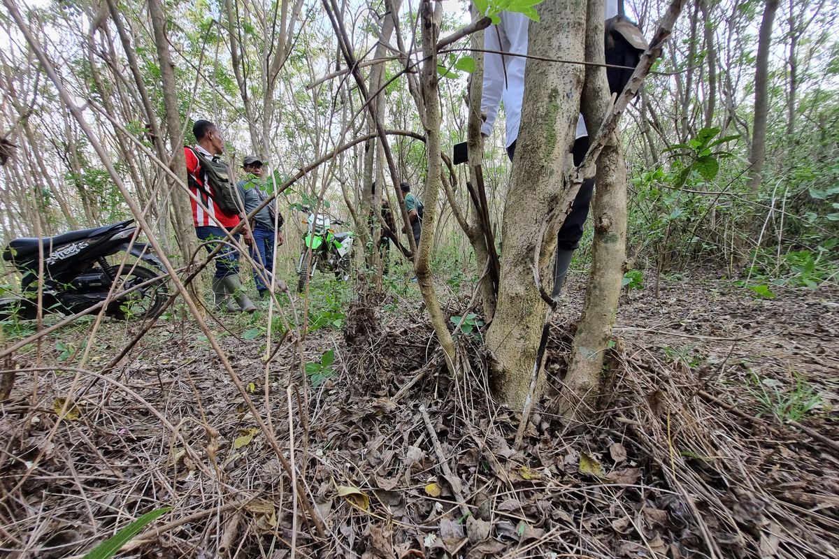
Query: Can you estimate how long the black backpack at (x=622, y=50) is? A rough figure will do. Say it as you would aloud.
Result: Forty-four centimetres.
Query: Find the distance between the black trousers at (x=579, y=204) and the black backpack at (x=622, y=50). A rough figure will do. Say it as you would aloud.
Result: Seventy-five centimetres.
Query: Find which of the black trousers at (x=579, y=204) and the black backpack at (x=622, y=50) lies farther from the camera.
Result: The black trousers.
